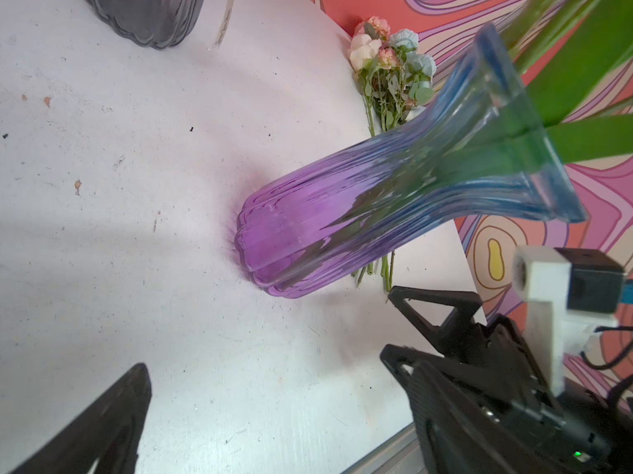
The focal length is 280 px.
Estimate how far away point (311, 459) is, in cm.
24.7
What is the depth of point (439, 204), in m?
0.153
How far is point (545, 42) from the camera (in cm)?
10.7
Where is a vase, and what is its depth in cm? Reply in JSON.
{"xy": [471, 160], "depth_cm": 13.0}
